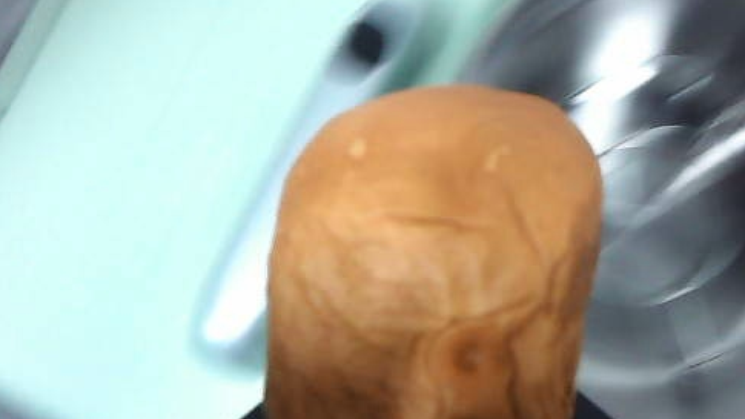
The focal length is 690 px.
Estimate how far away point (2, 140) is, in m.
0.285
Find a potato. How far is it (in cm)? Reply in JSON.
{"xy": [429, 349], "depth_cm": 8.4}
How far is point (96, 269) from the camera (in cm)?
27.2
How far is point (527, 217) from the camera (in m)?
0.086
